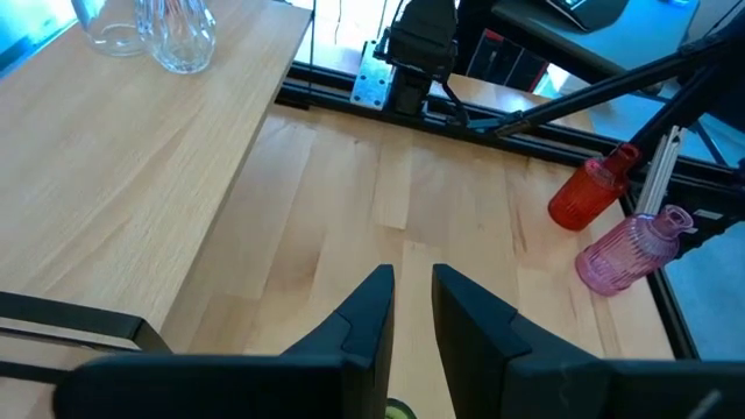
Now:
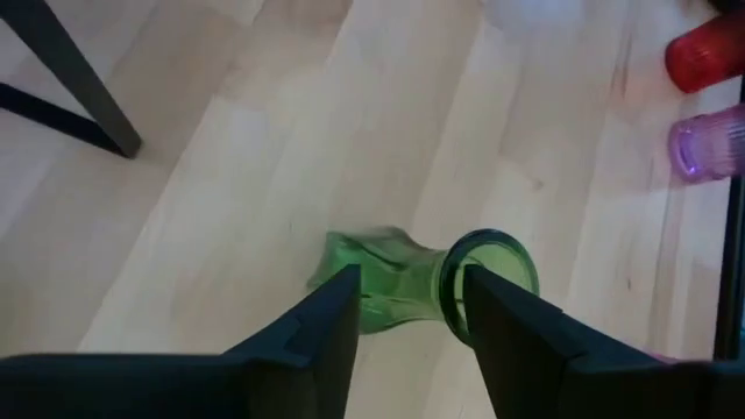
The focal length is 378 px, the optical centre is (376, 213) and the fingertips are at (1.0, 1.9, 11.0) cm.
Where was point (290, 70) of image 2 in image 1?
[287, 317]
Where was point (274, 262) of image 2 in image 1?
out of view
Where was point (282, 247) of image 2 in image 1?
out of view
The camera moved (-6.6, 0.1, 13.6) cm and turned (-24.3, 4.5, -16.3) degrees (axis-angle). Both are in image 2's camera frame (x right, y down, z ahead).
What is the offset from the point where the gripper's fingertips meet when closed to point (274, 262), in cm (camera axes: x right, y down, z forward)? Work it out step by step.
Match in image 1: out of view, so can't triangulate
Depth by eye ≈ 21.1 cm
Right of the camera = (x - centre x) · depth / focal length = (274 - 376) · 21.1 / 378 = -5.7 cm
Down from the camera = (y - centre y) · depth / focal length = (262 - 213) · 21.1 / 378 = 2.7 cm
Offset = (right, down, depth) - fingertips = (-5.7, 2.7, 21.1) - (1.0, 1.9, 11.0) = (-6.7, 0.8, 10.1) cm
Would the fingertips close on that exact spot? no
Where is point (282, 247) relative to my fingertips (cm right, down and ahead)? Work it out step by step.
Match in image 1: out of view, so can't triangulate
Depth by eye ≈ 21.4 cm
Right of the camera = (x - centre x) · depth / focal length = (282 - 376) · 21.4 / 378 = -5.3 cm
Down from the camera = (y - centre y) · depth / focal length = (247 - 213) · 21.4 / 378 = 1.9 cm
Offset = (right, down, depth) - fingertips = (-5.3, 1.9, 21.4) - (1.0, 1.9, 11.0) = (-6.3, 0.0, 10.4) cm
Would the fingertips close on that exact spot? no
